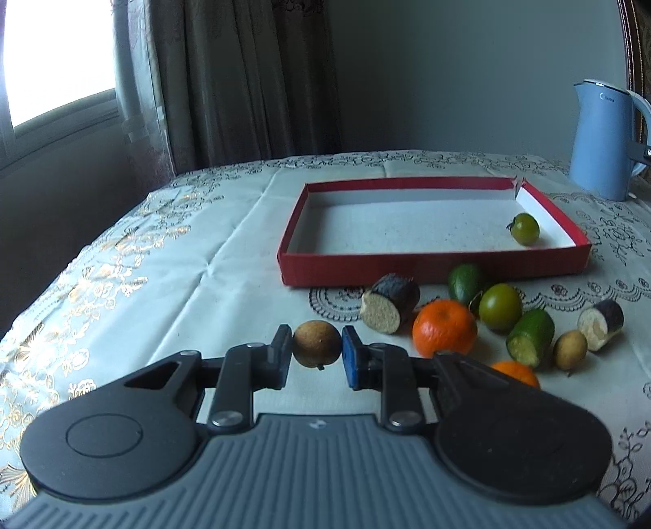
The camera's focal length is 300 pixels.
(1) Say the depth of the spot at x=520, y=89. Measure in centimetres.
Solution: 81.3 cm
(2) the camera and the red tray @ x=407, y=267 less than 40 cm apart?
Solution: Yes
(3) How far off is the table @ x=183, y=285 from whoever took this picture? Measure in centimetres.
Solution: 29.5 cm
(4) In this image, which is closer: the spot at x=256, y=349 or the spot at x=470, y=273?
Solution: The spot at x=256, y=349
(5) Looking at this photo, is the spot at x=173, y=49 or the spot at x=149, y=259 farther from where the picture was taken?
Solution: The spot at x=173, y=49
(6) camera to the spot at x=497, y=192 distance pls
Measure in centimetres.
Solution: 37.6 cm
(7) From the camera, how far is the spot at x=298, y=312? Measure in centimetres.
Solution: 24.7 cm
